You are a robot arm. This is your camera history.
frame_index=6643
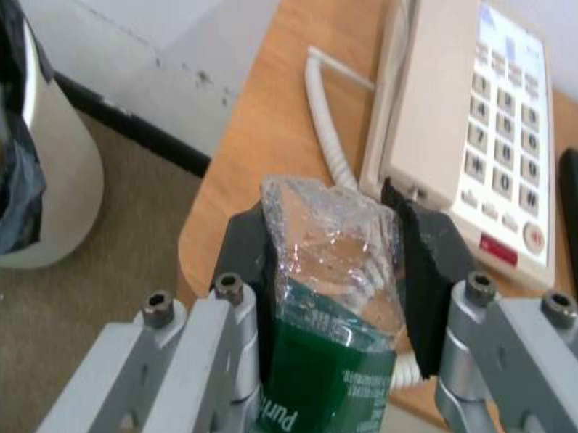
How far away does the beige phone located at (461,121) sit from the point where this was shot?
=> 24.0 cm
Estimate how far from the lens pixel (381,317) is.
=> 9.6 cm
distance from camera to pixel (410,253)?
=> 10.7 cm
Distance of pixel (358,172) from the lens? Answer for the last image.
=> 27.6 cm
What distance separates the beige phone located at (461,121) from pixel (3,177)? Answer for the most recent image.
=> 42.4 cm
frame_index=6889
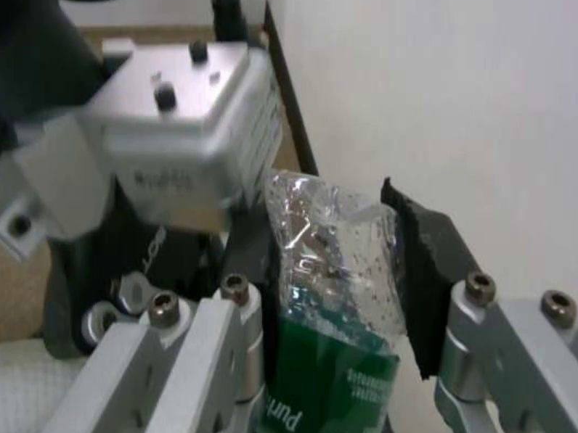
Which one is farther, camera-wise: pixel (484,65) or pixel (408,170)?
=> Pixel (408,170)
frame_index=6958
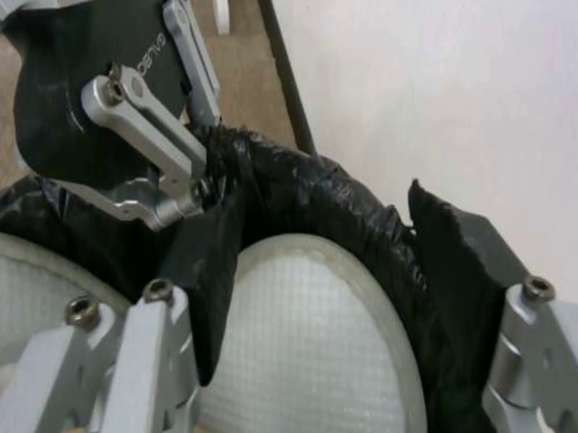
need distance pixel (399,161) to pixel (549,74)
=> 19.5 cm
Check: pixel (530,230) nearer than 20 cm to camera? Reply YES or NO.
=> NO
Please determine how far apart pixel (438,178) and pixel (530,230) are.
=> 10.9 cm
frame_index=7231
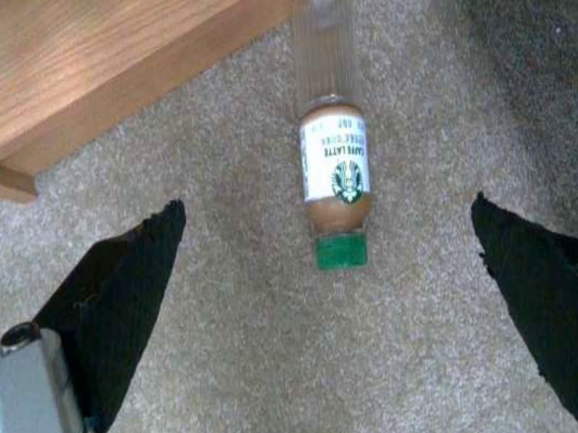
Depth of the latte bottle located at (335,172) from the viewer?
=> 26.2 cm
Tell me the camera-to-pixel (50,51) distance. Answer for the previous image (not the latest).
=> 11.3 cm
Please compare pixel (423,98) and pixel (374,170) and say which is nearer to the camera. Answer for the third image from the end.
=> Pixel (423,98)
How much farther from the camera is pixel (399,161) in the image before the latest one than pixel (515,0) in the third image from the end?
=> 16.6 cm
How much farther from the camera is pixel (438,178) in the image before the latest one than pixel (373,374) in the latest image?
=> 8.5 cm
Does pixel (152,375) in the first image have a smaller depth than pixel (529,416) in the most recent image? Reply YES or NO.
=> YES
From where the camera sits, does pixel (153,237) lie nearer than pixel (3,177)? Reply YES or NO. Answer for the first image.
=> NO
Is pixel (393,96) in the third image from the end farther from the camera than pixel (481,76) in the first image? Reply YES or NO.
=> YES
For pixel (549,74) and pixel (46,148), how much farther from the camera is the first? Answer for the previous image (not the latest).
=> 14.1 cm
